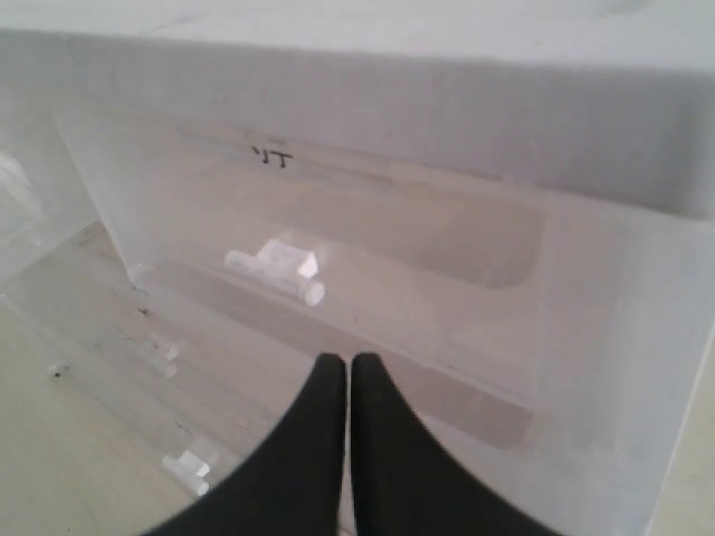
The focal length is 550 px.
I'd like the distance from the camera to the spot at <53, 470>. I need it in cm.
30.9

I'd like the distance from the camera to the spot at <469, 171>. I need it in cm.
7.6

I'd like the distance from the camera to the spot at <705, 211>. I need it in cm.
6.1

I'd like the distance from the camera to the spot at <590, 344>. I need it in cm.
10.3

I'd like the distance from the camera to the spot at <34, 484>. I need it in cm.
30.4

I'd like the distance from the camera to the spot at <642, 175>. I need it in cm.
6.2

